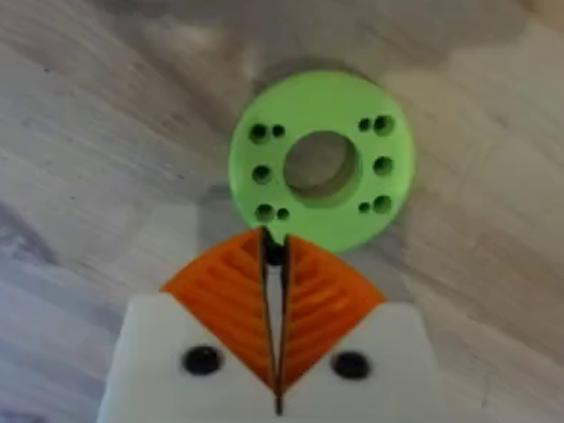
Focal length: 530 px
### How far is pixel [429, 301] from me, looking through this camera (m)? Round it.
0.31 metres

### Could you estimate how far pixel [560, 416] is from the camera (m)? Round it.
0.34 metres

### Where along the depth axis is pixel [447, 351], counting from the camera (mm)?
319 millimetres

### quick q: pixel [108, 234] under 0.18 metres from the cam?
nope

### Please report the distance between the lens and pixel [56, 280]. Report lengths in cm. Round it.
28 centimetres

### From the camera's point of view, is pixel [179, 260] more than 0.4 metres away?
nope

